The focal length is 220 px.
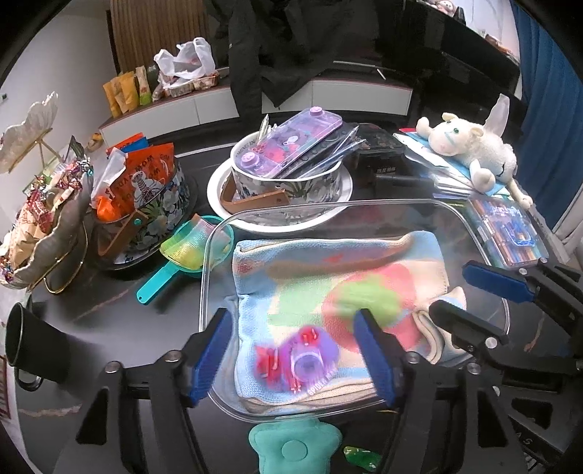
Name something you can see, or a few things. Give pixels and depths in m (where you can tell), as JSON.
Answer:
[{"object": "container", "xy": [485, 252]}, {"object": "towel", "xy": [328, 263], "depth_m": 0.217}, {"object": "teal star", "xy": [295, 447], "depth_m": 0.128}]

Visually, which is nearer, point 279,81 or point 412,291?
point 412,291

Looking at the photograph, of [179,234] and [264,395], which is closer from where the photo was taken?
[264,395]

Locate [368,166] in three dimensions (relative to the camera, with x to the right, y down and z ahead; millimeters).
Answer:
(113, -127, 303)

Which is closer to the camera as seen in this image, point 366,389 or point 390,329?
point 366,389

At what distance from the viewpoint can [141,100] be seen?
2.754 ft

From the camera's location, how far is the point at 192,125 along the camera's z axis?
3.298 ft

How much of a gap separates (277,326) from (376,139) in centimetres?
30.1

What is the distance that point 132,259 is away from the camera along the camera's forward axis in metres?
0.238

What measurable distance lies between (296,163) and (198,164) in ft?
0.758

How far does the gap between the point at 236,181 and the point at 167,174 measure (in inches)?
3.47

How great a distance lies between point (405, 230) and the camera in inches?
8.33

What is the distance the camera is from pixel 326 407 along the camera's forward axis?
0.429 feet

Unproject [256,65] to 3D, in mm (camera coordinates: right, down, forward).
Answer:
(-178, -922, 819)

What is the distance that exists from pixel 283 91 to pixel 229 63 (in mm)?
325

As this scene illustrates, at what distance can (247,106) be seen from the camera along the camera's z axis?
3.136 ft

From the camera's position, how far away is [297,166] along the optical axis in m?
0.245

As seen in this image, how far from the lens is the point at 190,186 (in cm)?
30.2
